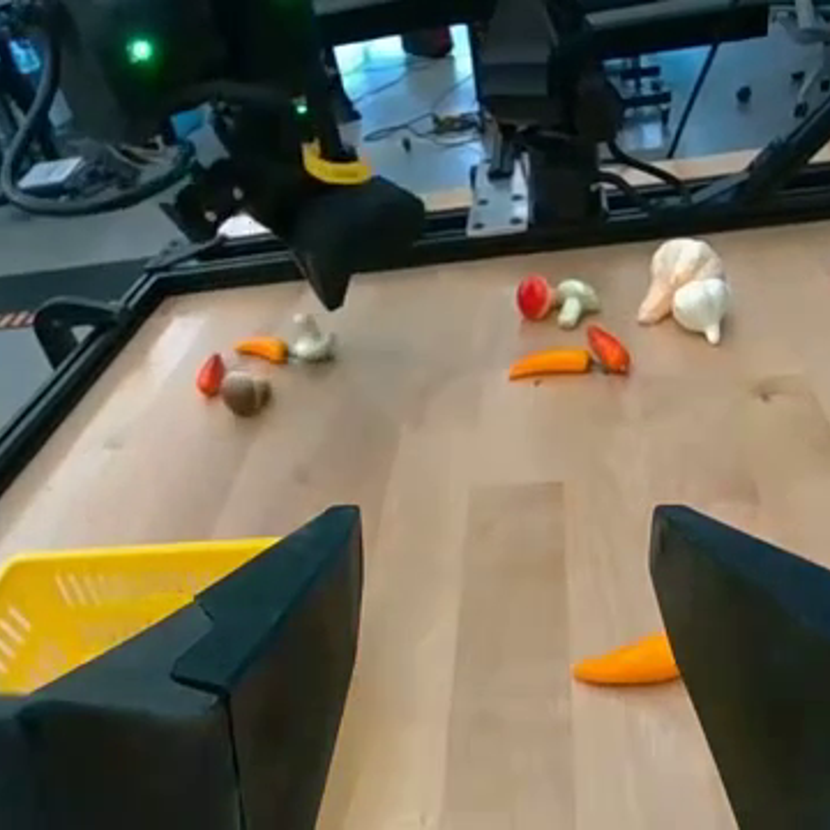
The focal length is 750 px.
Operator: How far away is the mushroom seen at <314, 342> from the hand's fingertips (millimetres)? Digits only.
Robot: 442
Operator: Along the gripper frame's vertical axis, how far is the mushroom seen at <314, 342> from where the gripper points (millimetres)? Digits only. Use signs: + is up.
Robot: -73
